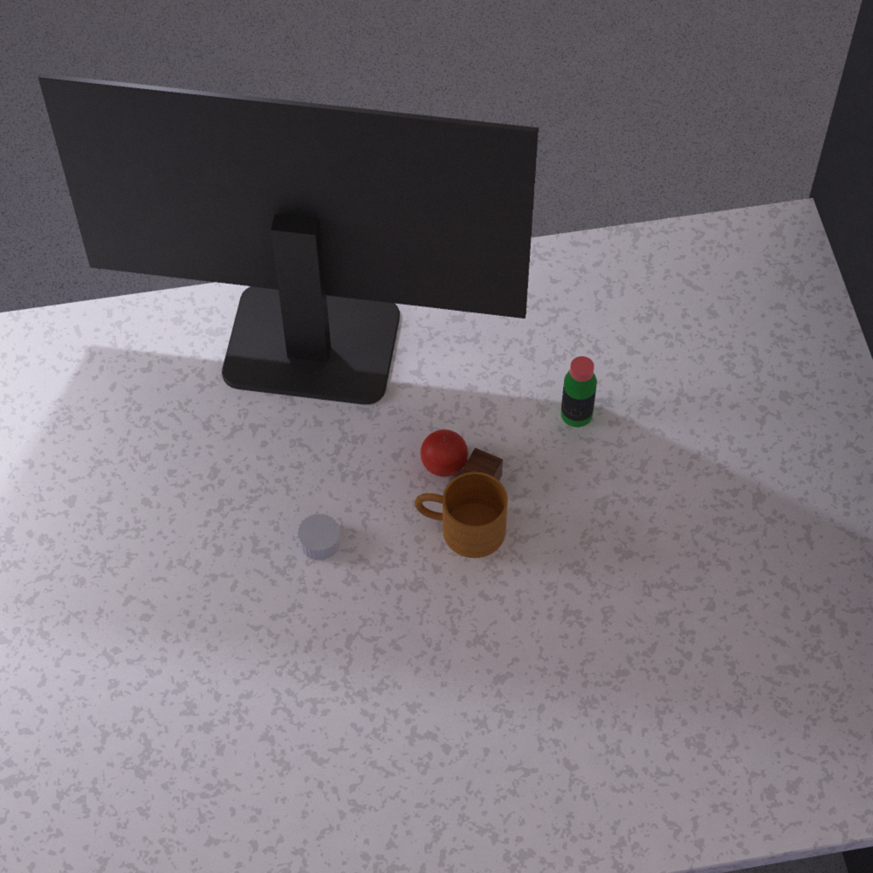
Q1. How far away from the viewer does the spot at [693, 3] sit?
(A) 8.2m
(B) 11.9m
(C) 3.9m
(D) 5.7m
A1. C

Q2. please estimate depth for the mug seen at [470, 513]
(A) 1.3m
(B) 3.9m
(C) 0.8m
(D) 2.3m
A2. D

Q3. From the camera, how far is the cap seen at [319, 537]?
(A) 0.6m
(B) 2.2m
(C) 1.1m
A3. B

